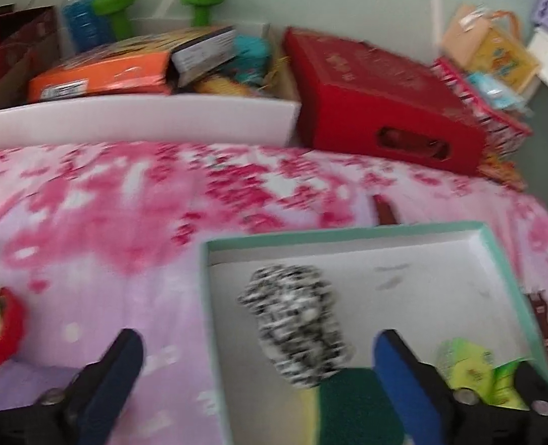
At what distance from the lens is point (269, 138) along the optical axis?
1.091ft

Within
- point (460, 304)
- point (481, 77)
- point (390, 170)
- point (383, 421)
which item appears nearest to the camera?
point (383, 421)

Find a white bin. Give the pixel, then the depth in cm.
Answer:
(137, 118), 28.5 cm

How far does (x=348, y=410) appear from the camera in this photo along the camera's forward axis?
0.147 metres

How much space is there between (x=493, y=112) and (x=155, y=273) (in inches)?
23.89

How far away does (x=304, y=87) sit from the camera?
40.5 centimetres

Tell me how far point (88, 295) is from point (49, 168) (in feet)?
0.488

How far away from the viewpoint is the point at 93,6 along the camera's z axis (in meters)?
0.349

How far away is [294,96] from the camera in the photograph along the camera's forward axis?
327mm

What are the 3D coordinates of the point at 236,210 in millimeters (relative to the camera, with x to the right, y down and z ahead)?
(-31, -10, 254)

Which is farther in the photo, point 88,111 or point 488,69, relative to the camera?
point 488,69

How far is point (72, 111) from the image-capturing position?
10.26 inches

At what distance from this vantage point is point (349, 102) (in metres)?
0.368

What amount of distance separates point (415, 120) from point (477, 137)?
14.6cm

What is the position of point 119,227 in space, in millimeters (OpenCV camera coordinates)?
(-119, 3, 221)

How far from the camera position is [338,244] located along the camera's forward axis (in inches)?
9.37

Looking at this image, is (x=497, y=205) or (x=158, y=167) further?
(x=497, y=205)

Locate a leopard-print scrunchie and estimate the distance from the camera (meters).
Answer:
(296, 324), 0.145 meters

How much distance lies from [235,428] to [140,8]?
62.2cm
